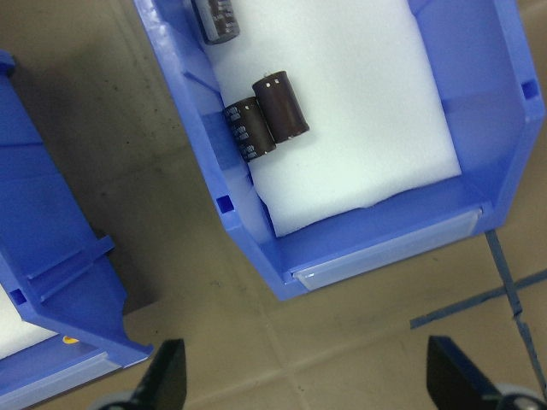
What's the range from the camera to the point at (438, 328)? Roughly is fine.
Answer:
Approx. 40 centimetres
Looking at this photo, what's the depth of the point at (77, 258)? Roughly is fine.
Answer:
Approx. 33 centimetres
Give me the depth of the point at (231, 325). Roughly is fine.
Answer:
Approx. 41 centimetres
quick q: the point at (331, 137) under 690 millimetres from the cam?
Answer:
Yes
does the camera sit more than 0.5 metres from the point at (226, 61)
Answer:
No
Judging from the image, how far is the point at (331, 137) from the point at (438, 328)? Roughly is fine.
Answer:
Approx. 22 centimetres
